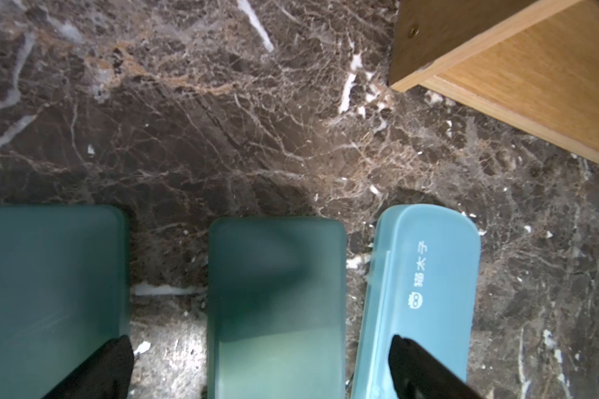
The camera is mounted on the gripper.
Which horizontal and vertical shift centers the end effector on the dark green case at x=274, y=284 (cm)? Positive means right and up.

0.4, 0.3

How far forward is the dark green case at x=274, y=284, measured from the fingertips along where the gripper points (cm)?

3.0

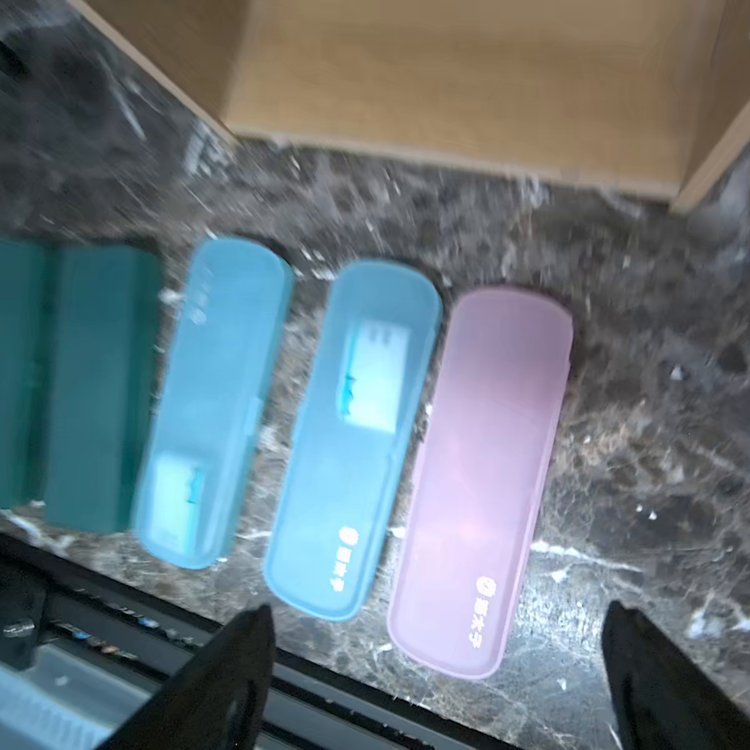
How far forward is the pink case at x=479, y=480, measured from the fingertips along where the gripper points (cm)?

15.2

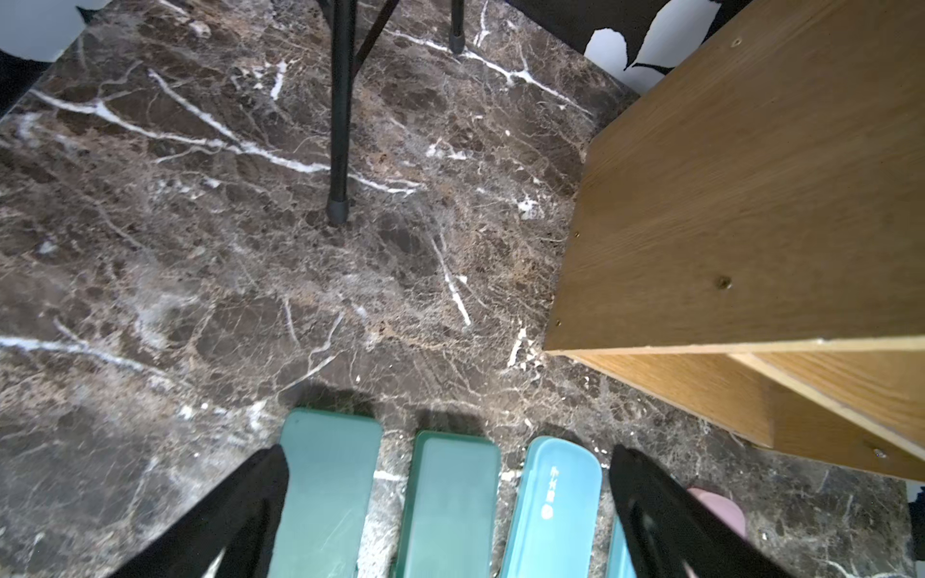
How far forward is the green cases at x=325, y=490, measured from the fingertips along where the gripper points (cm)?

7.5

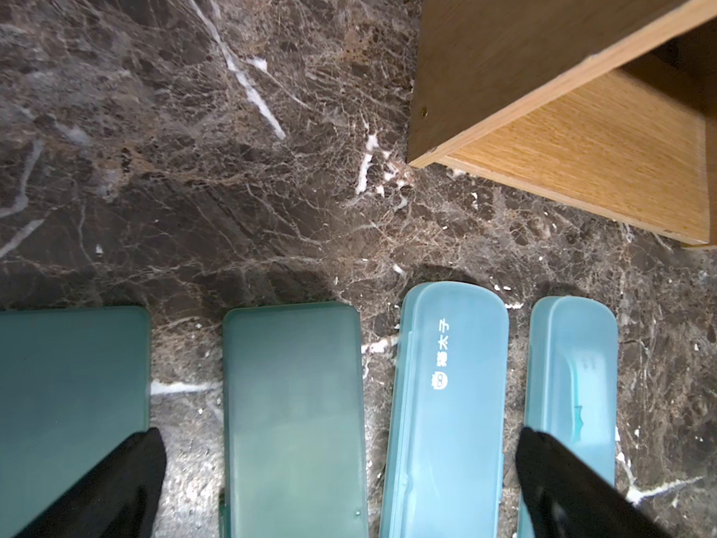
How far forward is the blue case at x=445, y=433, measured from the fingertips along where the gripper points (cm)?

7.5

